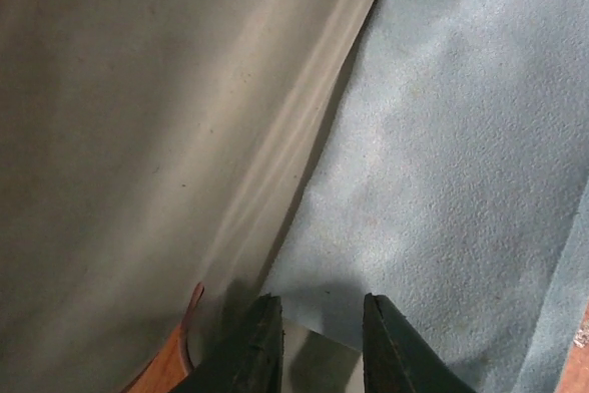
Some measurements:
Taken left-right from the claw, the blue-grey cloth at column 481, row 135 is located 3.9cm to the right.
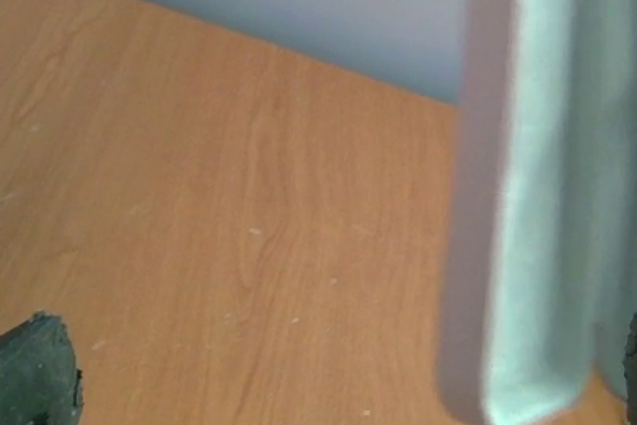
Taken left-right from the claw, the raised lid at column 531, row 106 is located 4.6cm to the right.
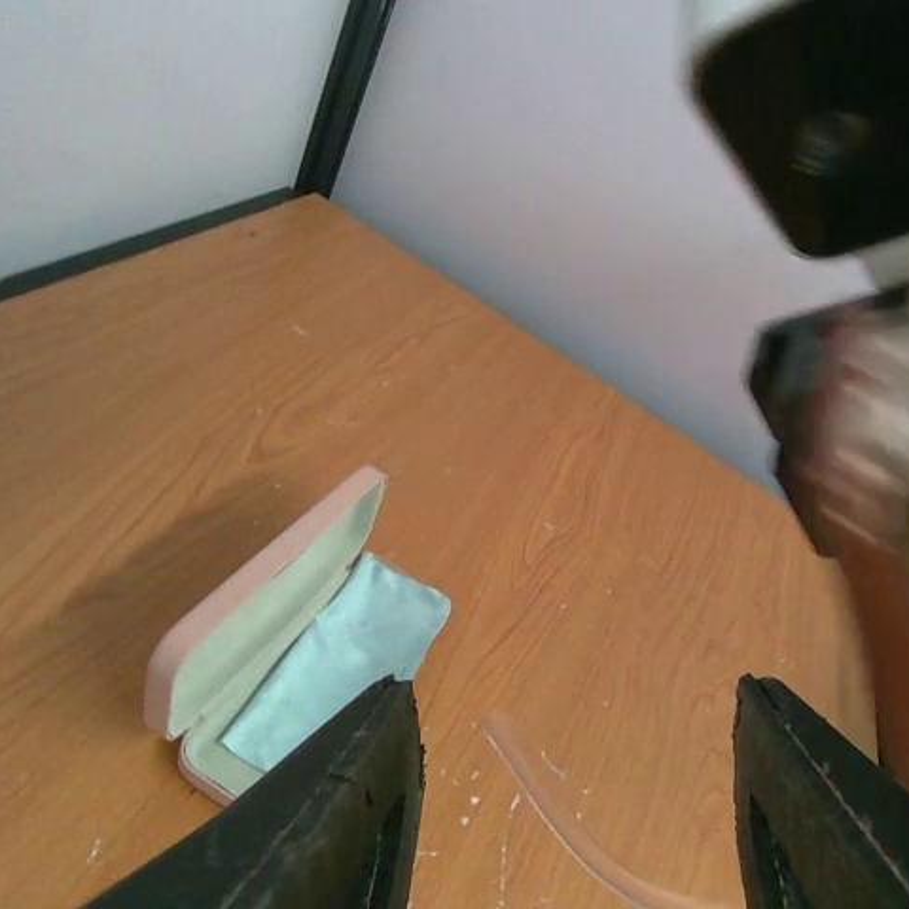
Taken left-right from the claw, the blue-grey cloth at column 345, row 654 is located 12.9cm to the left.
